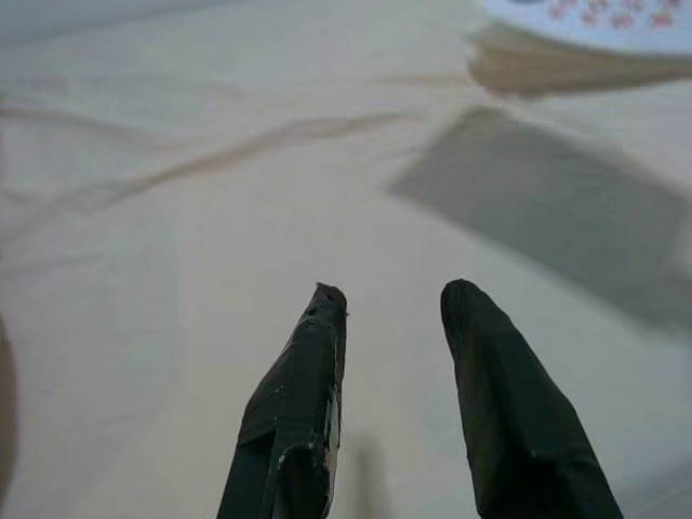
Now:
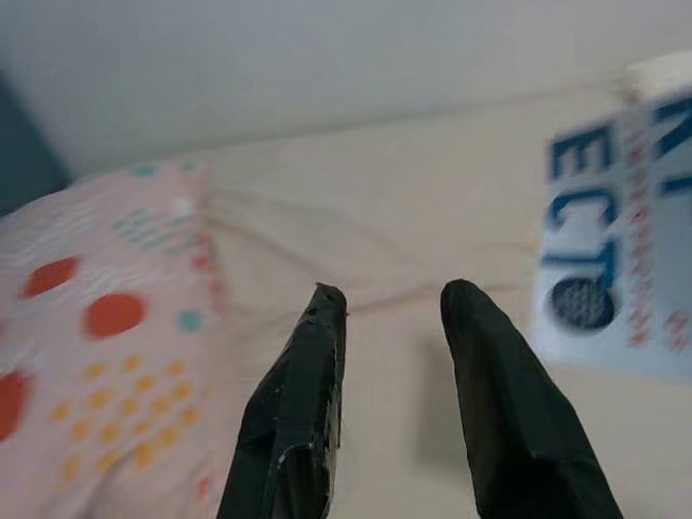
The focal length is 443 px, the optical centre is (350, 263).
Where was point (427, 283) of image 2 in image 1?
[290, 130]
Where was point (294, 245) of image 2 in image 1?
[114, 120]
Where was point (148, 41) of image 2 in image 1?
out of view
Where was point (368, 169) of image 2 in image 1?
[225, 40]
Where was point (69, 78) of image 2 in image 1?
out of view
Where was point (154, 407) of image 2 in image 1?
out of view
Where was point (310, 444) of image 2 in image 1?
on the gripper
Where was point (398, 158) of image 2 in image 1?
[264, 26]
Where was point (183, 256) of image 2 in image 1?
out of view
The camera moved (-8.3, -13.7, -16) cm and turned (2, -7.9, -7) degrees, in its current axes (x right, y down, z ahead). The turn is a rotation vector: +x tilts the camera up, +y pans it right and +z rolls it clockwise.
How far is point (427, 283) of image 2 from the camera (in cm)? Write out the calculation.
In image 1: (290, 130)
Lens distortion: small
Without the rotation = (290, 130) rotated by (-2, 7.9, 7) degrees = (367, 145)
Disparity in y = 145 - 283 = -138 px
Pixels from centre = 145 - 263 = -118 px
Depth = (focal length * move down - pixels from centre * move ahead) / disparity = (443 * (-13.7) - (-118) * (-16)) / (-138) = (-6069.1 - 1888) / (-138) = -7957.1 / (-138) = 57.7 cm
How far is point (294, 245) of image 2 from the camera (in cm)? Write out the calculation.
In image 1: (114, 120)
Lens distortion: small
Without the rotation = (114, 120) rotated by (-2, 7.9, 7) degrees = (206, 122)
Disparity in y = 122 - 245 = -123 px
Pixels from centre = 122 - 263 = -141 px
Depth = (focal length * move down - pixels from centre * move ahead) / disparity = (443 * (-13.7) - (-141) * (-16)) / (-123) = (-6069.1 - 2256) / (-123) = -8325.1 / (-123) = 67.7 cm
